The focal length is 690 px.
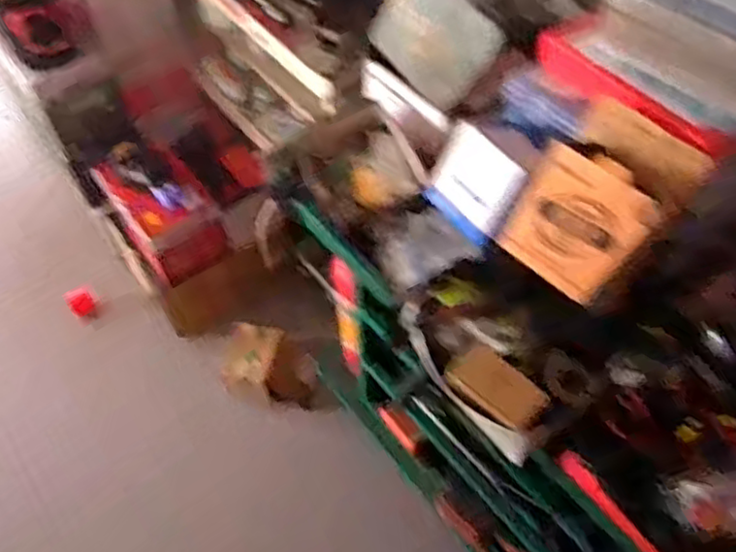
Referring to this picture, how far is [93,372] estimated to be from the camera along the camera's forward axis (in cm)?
225.1

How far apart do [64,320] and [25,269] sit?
0.673 ft

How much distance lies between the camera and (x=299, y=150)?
99.0 cm

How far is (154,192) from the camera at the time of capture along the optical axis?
150.5 centimetres

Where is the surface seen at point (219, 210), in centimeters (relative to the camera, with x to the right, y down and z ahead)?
(-34.1, -15.2, 158.8)

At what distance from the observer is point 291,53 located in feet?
3.75

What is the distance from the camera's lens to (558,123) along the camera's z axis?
0.86 metres

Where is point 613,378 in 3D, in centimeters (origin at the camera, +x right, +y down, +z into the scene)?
(27.5, 11.5, 78.4)

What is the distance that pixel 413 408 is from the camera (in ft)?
4.16

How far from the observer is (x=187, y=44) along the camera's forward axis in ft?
4.99

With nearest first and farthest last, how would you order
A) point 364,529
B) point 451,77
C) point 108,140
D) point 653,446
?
point 653,446, point 451,77, point 108,140, point 364,529

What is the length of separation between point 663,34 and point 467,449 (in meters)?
0.73

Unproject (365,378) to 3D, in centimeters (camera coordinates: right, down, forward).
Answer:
(-0.6, 21.4, 145.4)

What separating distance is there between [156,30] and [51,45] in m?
0.22

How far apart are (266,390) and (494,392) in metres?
0.96

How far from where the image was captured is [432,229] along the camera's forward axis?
2.970ft

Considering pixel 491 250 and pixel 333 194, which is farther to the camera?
pixel 333 194

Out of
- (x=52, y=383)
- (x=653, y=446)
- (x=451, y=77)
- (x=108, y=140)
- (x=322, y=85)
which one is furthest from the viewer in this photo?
(x=52, y=383)

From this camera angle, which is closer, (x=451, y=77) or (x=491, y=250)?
(x=491, y=250)

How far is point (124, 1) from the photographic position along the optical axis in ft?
4.72

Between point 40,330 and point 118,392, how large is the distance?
0.32 meters

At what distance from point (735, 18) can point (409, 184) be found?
0.42m

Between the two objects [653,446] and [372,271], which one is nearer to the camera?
[653,446]
